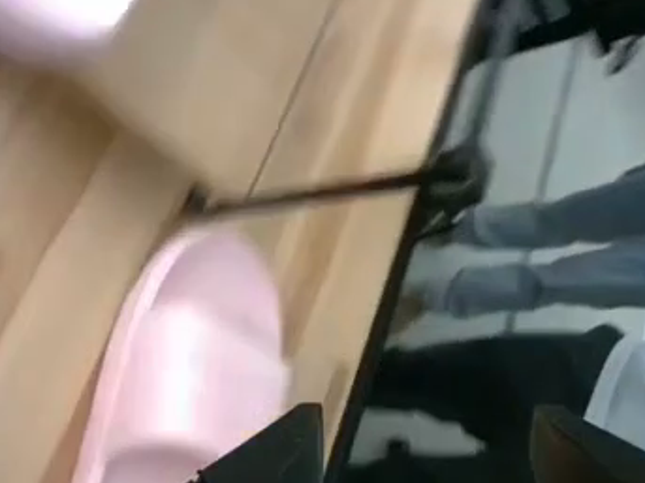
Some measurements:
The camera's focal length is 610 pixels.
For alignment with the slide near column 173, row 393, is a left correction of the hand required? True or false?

True

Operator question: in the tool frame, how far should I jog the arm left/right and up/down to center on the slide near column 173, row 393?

Left: 11.5 centimetres, then down: 8.7 centimetres

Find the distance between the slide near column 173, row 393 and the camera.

31.7 centimetres

